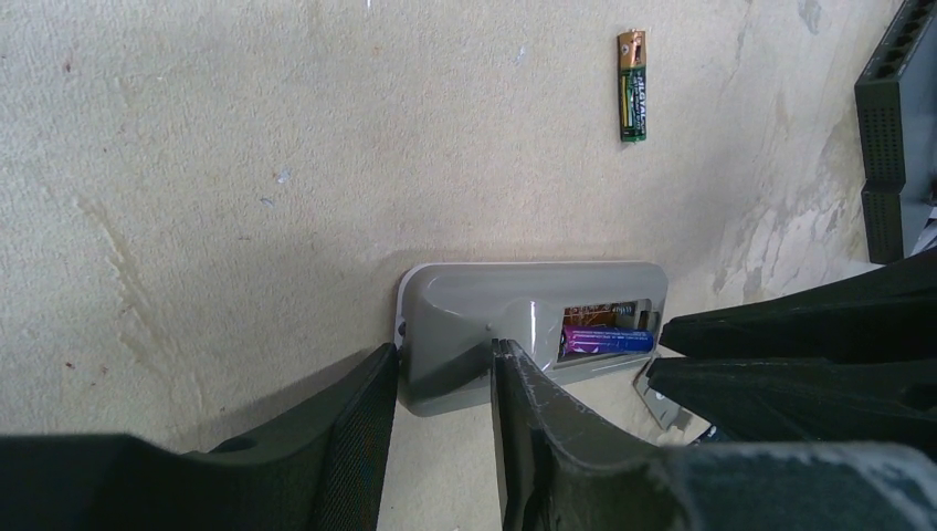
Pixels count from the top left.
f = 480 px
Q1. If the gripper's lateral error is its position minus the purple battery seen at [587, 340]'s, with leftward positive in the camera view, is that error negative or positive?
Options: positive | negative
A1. positive

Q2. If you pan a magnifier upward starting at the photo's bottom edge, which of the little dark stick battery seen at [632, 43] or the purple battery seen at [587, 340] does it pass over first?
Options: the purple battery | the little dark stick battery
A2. the purple battery

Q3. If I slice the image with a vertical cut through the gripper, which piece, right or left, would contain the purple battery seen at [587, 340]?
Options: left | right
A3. right

